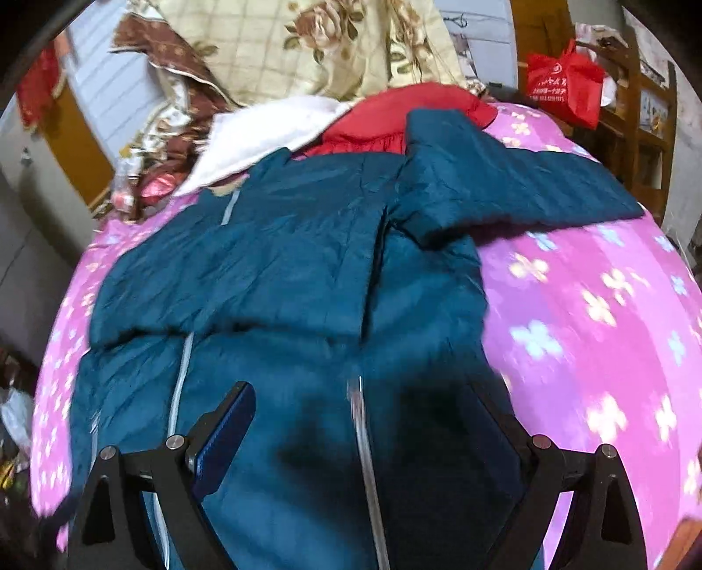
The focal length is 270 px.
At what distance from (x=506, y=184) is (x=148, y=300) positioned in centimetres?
44.7

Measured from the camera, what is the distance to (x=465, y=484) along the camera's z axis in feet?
0.405

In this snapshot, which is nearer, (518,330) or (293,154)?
(518,330)

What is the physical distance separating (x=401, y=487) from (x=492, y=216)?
8.77 inches

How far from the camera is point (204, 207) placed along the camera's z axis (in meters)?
0.402

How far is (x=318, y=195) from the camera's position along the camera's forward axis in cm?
32.2

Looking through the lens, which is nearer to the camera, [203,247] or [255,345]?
[255,345]

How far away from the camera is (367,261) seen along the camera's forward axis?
0.777ft

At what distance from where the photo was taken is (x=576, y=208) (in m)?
0.234

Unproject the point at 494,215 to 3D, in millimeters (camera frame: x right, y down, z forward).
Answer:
(125, -85, 206)

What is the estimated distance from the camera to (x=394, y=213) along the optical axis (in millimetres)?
239

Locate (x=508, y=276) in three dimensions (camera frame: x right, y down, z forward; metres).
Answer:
(0.146, -0.032, 0.225)

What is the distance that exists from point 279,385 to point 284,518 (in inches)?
3.75

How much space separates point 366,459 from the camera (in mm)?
148

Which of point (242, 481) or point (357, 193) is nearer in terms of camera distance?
point (242, 481)

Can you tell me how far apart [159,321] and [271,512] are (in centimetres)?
24.3

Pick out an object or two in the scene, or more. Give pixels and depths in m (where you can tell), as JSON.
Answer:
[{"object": "red garment", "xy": [395, 118], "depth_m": 0.388}, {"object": "floral quilt", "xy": [306, 44]}, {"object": "white cloth", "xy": [263, 131], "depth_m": 0.474}, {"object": "red bag", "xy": [566, 83]}, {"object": "pink bedsheet", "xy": [592, 307]}]

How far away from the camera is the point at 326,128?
43.1cm
